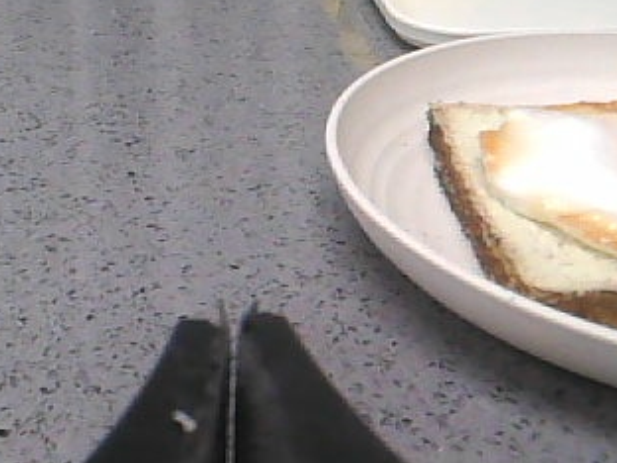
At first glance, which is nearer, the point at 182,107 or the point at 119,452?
the point at 119,452

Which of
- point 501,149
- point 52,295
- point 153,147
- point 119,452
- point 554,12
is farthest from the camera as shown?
point 554,12

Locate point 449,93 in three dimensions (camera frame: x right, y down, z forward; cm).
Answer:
(4.9, -4.8, 33.8)

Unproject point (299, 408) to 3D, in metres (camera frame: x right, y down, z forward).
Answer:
(-0.001, 0.017, 0.095)

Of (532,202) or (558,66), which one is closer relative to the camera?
(532,202)

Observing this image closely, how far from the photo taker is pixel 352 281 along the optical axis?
0.262 m

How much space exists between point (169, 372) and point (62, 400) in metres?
0.122

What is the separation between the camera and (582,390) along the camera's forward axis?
0.755 feet

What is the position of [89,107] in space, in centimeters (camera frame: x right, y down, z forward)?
(-8.1, -4.6, 35.3)

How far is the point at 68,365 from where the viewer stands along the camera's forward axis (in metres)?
0.228

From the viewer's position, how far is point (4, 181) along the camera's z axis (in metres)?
0.302

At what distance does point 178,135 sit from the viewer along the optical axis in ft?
1.102

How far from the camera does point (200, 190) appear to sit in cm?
30.2

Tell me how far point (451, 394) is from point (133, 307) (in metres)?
0.081

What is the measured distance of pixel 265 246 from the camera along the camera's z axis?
0.902 ft

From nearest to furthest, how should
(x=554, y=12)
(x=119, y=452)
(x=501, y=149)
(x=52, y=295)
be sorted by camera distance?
(x=119, y=452), (x=52, y=295), (x=501, y=149), (x=554, y=12)

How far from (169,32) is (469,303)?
25.2 centimetres

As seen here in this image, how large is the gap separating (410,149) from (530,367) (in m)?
0.100

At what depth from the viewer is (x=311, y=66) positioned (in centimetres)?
39.9

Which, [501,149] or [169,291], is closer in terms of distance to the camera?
[169,291]

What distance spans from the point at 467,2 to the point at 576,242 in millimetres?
245

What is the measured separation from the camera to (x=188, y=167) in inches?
12.43
